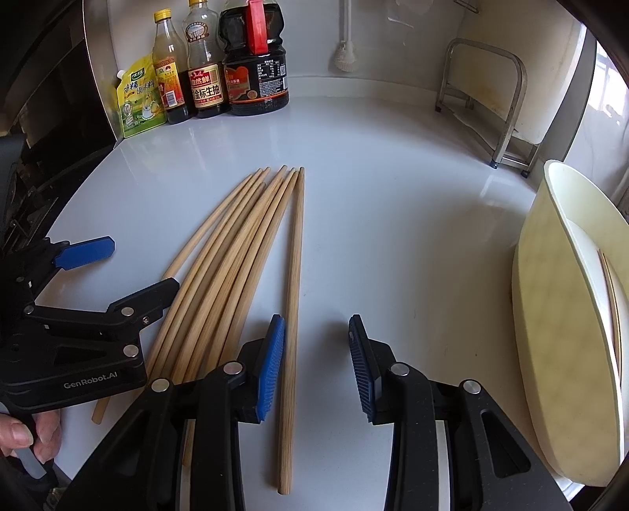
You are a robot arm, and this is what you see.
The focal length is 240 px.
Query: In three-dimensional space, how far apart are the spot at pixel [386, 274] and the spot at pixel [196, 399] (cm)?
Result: 12.6 cm
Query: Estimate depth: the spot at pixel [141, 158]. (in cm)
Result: 27.1 cm
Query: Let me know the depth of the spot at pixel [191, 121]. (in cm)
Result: 33.7 cm
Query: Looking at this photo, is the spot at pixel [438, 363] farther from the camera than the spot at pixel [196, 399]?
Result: yep
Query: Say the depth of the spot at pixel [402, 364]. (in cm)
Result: 7.8 cm
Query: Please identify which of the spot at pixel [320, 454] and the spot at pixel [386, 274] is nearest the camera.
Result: the spot at pixel [320, 454]
